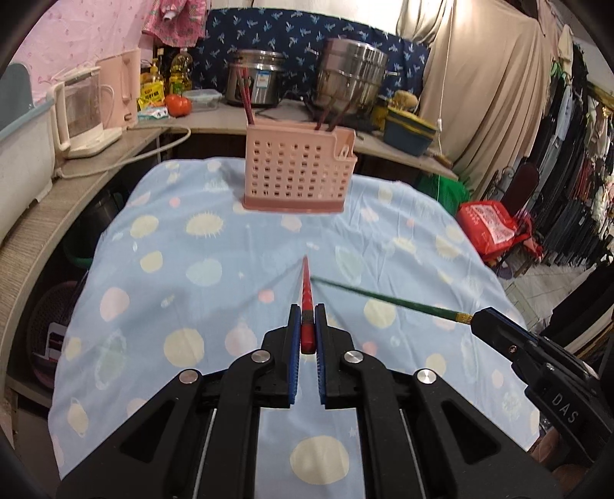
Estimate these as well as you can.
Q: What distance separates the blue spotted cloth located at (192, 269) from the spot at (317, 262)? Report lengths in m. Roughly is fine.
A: Straight line: 0.17 metres.
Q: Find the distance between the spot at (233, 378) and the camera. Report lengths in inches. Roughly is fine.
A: The spot at (233, 378) sits about 3 inches away.
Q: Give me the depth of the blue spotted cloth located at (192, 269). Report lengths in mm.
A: Somewhere near 279 millimetres.
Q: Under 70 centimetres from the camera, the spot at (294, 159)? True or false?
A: True.
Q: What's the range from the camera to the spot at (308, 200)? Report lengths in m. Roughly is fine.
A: It's roughly 0.40 metres from the lens.
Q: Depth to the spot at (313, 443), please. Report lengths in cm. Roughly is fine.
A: The depth is 16 centimetres.
